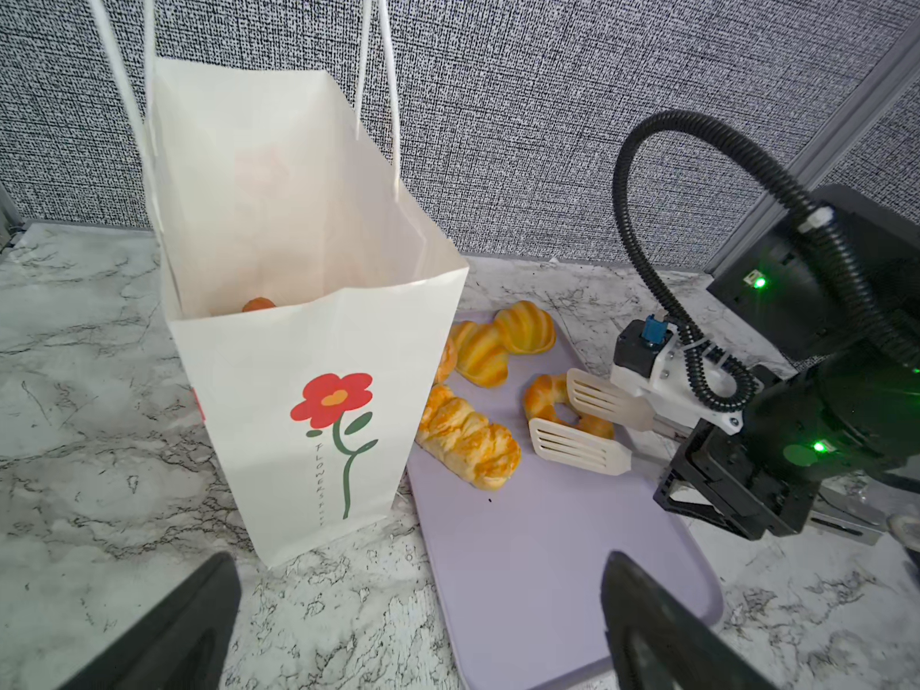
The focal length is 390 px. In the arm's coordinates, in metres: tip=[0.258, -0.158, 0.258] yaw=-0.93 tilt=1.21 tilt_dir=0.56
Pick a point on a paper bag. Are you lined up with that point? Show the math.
Paper bag: pixel (301, 370)
Going straight down, the gripper lands at: (340, 669)
Error right in the picture ~ -0.041 m
Error up in the picture ~ 0.072 m
Picture right, in the arm's axes = (cos(yaw), sin(yaw)) = (cos(-0.93), sin(-0.93)) = (0.598, -0.802)
Picture up, in the arm's axes = (-sin(yaw), cos(yaw)) = (0.802, 0.598)
Move = error right * picture right + error up * picture up = -0.041 * (0.598, -0.802) + 0.072 * (0.802, 0.598) = (0.033, 0.076) m
Goal = tip + move = (0.258, -0.158) + (0.033, 0.076) = (0.291, -0.082) m
Length of the move = sqrt(0.033**2 + 0.076**2) = 0.083 m
Lined up (within 0.02 m)? 0.083 >= 0.02, so no
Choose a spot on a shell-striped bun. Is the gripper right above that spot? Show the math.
Shell-striped bun: pixel (525, 328)
Going straight down, the gripper lands at: (340, 669)
Error right in the picture ~ 0.188 m
Error up in the picture ~ 0.319 m
Picture right, in the arm's axes = (cos(yaw), sin(yaw)) = (cos(-0.93), sin(-0.93)) = (0.598, -0.802)
Picture up, in the arm's axes = (-sin(yaw), cos(yaw)) = (0.802, 0.598)
Move = error right * picture right + error up * picture up = 0.188 * (0.598, -0.802) + 0.319 * (0.802, 0.598) = (0.368, 0.040) m
Goal = tip + move = (0.258, -0.158) + (0.368, 0.040) = (0.626, -0.118) m
Length of the move = sqrt(0.368**2 + 0.040**2) = 0.370 m
Lined up (within 0.02 m)? 0.370 >= 0.02, so no
